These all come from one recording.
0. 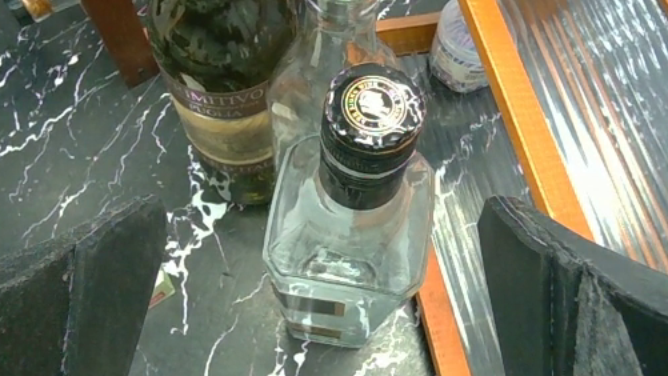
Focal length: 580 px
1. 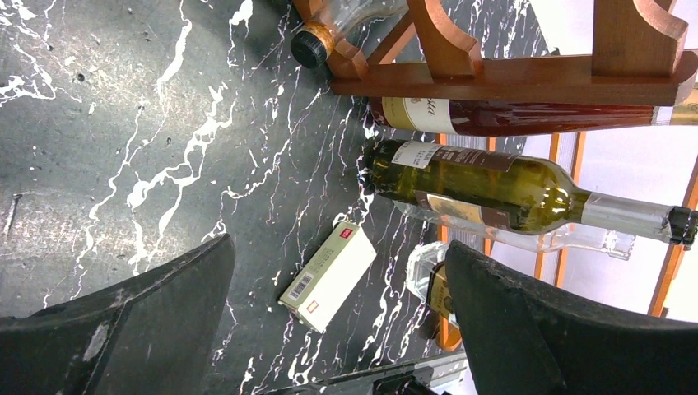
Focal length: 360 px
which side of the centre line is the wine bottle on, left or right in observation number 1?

right

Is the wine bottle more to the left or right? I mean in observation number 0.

left

